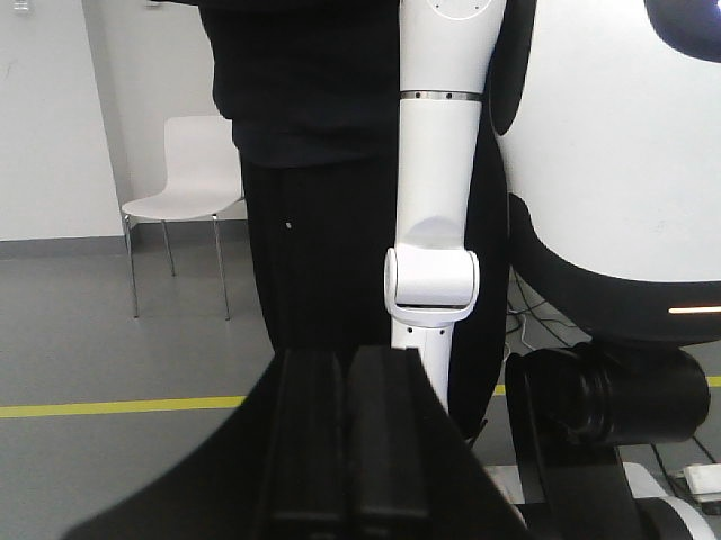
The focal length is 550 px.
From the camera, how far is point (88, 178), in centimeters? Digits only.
316
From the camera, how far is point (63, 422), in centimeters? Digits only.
176
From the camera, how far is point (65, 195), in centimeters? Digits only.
319
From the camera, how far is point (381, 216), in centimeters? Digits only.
73
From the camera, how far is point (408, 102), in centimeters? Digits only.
56
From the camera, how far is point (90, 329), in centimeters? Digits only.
237
